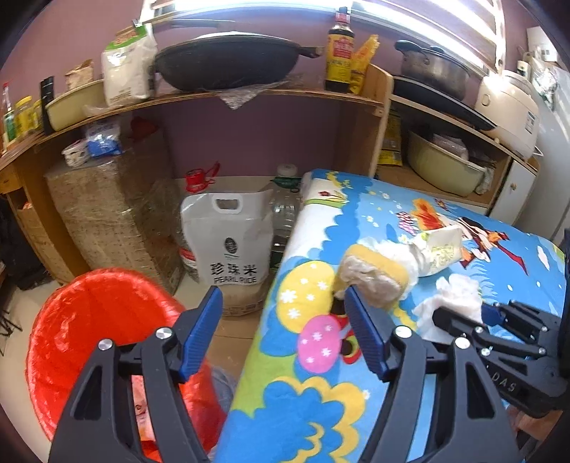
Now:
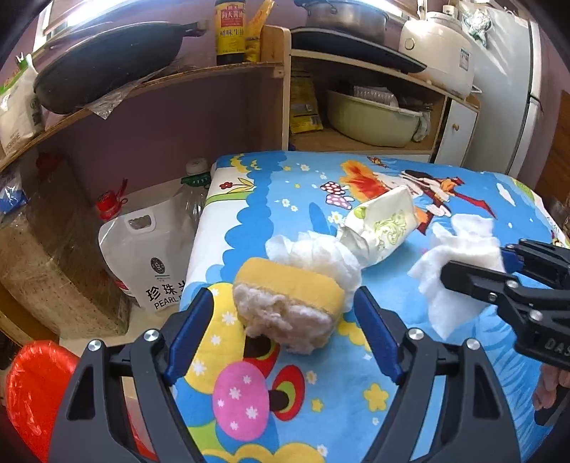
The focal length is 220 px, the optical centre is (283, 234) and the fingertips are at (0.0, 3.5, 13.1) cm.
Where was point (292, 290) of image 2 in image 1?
[382, 266]
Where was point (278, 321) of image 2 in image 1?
[369, 283]
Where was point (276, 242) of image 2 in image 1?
[366, 241]
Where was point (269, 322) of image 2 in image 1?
[363, 282]
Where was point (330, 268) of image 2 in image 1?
[403, 263]
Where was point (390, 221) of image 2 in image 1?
[442, 248]
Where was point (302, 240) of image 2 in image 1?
[385, 243]
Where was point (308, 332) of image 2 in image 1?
[384, 296]
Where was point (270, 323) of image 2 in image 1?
[363, 283]
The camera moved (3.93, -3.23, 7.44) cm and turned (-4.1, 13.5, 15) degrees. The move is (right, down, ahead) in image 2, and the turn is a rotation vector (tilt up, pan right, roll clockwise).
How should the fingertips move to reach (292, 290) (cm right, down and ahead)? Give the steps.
In image 1: (382, 266)
Lens distortion: small
With the camera's turn undone = (382, 266) rotated by (4.1, -13.5, -15) degrees = (327, 230)
Parallax in y = 230 - 290 = -60 px
Pixels from centre = 230 - 234 = -4 px
Depth = (focal length × move down - pixels from centre × move ahead) / parallax = (220 × (-3.23) - (-4) × 7.44) / (-60) = (-710.6 - (-29.76)) / (-60) = -680.84 / (-60) = 11.3 cm
Right of the camera = (x - centre x) × depth / focal length = (292 - 283) × 11.3 / 220 = 0.5 cm
Down from the camera = (y - centre y) × depth / focal length = (290 - 234) × 11.3 / 220 = 2.9 cm
From the fingertips = (right, down, depth) - fingertips = (0.5, 2.9, 11.3) - (0.0, 3.5, 13.1) = (0.5, -0.6, -1.8) cm
Between the fingers? yes
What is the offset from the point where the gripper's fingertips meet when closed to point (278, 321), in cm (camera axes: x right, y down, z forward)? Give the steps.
In image 1: (369, 283)
Lens distortion: small
With the camera's turn undone = (369, 283) rotated by (4.1, -13.5, -15) degrees = (320, 249)
Parallax in y = 249 - 321 = -72 px
Pixels from centre = 249 - 234 = 15 px
Depth = (focal length × move down - pixels from centre × move ahead) / parallax = (220 × (-3.23) - 15 × 7.44) / (-72) = (-710.6 - 111.6) / (-72) = -822.2 / (-72) = 11.4 cm
Right of the camera ≈ -0.3 cm
Down from the camera ≈ 4.8 cm
From the fingertips = (right, down, depth) - fingertips = (-0.3, 4.8, 11.4) - (0.0, 3.5, 13.1) = (-0.3, 1.3, -1.7) cm
Between the fingers? yes
